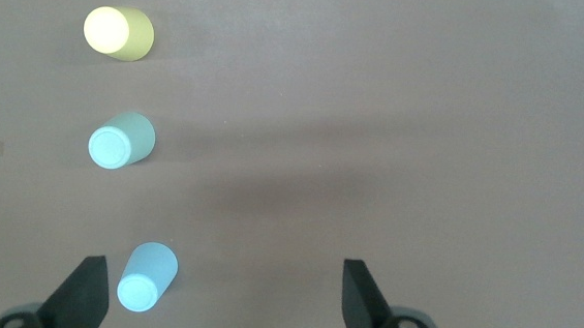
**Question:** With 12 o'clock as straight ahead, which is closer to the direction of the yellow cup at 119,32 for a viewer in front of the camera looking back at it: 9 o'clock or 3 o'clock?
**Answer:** 3 o'clock

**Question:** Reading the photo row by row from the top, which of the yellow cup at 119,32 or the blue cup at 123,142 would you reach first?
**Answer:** The yellow cup

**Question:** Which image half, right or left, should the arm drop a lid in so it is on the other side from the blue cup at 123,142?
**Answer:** Right

